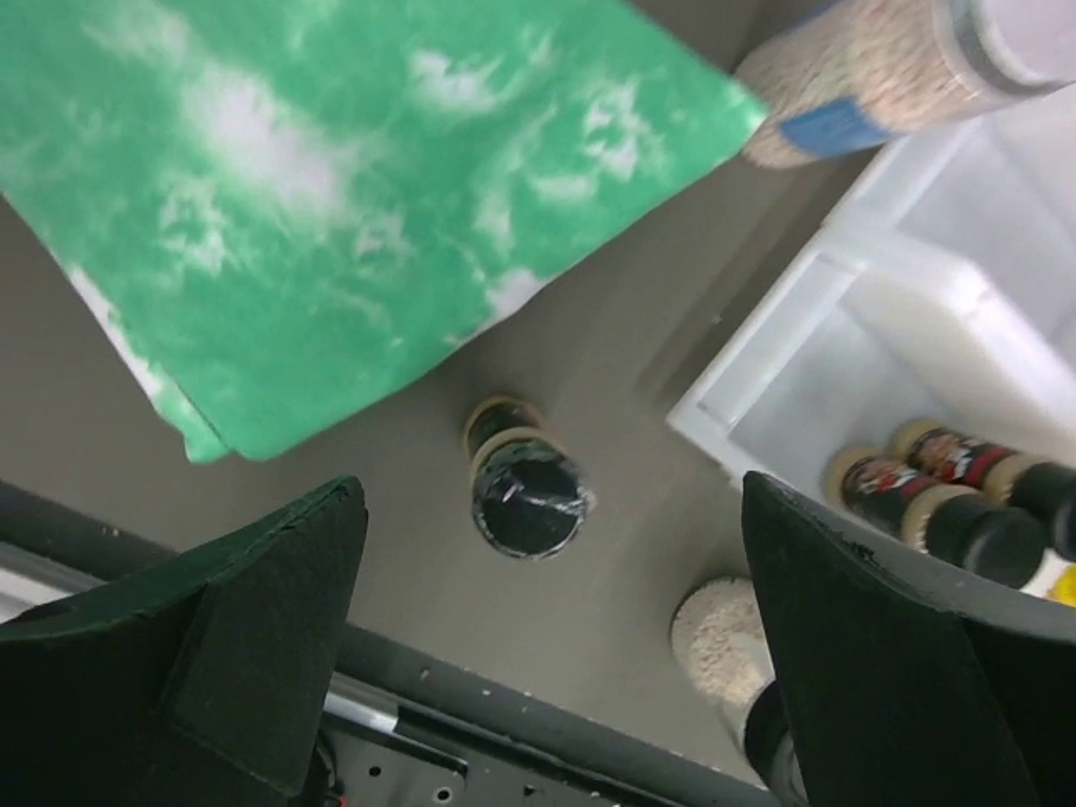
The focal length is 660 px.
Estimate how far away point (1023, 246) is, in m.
0.36
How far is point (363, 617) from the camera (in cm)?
33.1
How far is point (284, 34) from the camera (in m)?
0.25
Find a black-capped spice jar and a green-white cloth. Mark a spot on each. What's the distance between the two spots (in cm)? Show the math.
Black-capped spice jar: at (947, 522), depth ≈ 28.0 cm
Green-white cloth: at (293, 197), depth ≈ 26.0 cm
Difference across the image ≈ 30.4 cm
Depth difference = 28.0 - 26.0 = 2.0 cm
Distance = √(difference across the image² + depth difference²) = √(30.4² + 2.0²) = 30.5 cm
